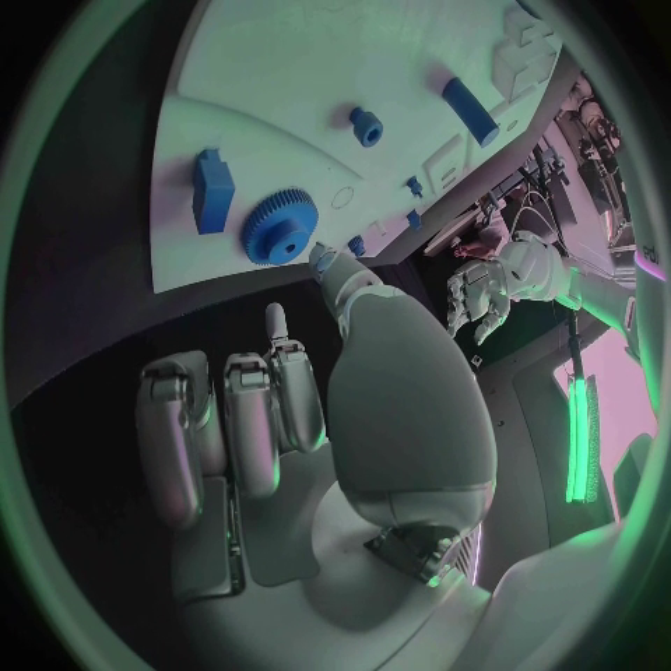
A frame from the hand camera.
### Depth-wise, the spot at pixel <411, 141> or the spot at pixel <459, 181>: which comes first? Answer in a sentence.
The nearer one is the spot at pixel <411, 141>.

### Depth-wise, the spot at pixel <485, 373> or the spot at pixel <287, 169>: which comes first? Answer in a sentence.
The nearer one is the spot at pixel <287, 169>.

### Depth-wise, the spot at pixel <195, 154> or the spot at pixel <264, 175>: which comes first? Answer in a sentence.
The nearer one is the spot at pixel <195, 154>.

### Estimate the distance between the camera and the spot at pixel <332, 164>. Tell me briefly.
Looks like 114 mm.

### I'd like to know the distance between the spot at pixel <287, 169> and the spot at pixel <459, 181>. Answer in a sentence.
My estimate is 321 mm.

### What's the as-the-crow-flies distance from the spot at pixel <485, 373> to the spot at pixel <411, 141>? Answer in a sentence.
That's roughly 3221 mm.

